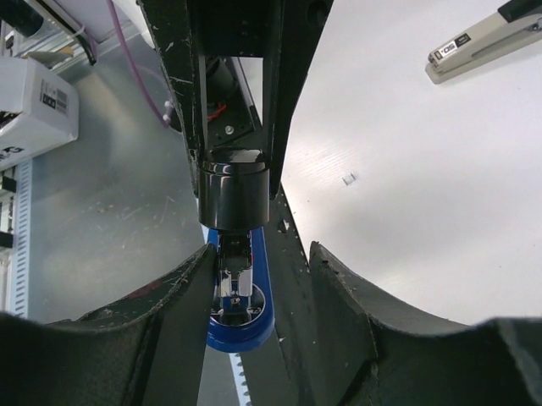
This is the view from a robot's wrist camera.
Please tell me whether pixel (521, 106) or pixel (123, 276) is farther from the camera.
Pixel (123, 276).
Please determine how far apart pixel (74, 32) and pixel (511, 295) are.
Around 86.6 cm.
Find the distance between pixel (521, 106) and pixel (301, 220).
Around 29.6 cm.
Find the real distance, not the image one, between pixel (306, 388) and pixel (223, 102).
Around 42.2 cm.
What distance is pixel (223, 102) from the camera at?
Around 53.3 cm.
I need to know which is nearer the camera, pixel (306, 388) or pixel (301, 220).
Pixel (306, 388).
